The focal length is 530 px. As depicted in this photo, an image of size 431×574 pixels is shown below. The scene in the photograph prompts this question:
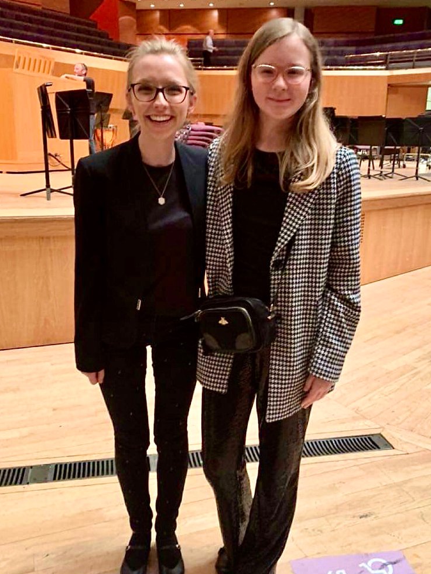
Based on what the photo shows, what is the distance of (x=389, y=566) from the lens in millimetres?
1314

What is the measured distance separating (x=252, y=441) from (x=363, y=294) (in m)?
2.18

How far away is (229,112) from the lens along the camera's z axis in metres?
1.03

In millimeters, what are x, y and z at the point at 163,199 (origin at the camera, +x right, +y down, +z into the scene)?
(-98, -166, 1006)

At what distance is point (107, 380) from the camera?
1117 millimetres

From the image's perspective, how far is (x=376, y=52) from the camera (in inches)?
493

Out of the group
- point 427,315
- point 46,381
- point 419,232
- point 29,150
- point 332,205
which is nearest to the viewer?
point 332,205

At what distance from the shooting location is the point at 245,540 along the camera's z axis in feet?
3.92

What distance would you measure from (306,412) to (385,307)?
2.55 metres

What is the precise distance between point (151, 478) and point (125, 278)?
2.91ft

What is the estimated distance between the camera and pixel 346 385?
235cm

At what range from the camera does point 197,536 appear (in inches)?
55.7

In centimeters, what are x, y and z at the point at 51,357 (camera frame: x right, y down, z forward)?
(-78, 34, 254)

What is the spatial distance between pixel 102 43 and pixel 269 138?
12180mm

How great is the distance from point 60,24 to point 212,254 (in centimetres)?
1218

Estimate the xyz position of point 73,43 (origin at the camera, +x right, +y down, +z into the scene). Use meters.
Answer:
(-2.80, -4.81, 10.44)

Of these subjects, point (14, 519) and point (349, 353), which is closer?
point (14, 519)

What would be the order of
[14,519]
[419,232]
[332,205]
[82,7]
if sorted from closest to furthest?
1. [332,205]
2. [14,519]
3. [419,232]
4. [82,7]

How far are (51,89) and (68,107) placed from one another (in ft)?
10.3

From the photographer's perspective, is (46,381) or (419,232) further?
(419,232)

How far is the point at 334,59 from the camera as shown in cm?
1289

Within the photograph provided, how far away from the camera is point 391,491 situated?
5.28 ft

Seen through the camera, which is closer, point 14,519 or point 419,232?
point 14,519
